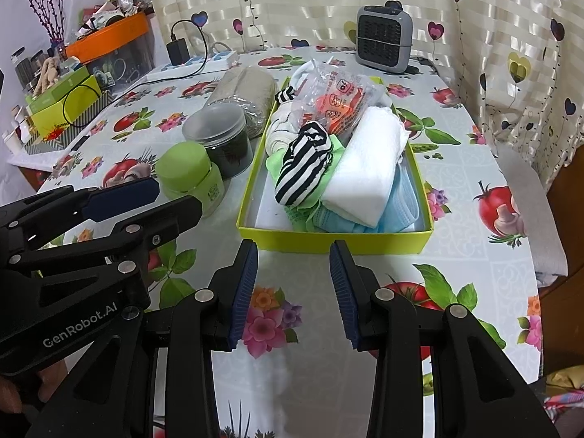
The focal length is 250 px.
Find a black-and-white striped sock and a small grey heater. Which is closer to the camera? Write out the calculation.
Black-and-white striped sock: pixel (307, 158), depth ~ 19.4 cm
Small grey heater: pixel (385, 30), depth ~ 38.3 cm
Compare the depths: 19.4 < 38.3
Answer: black-and-white striped sock
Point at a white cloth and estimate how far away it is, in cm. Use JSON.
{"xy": [357, 191], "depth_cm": 18.5}
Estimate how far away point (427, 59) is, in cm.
50.9
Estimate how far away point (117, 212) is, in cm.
13.3
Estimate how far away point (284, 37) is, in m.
0.578
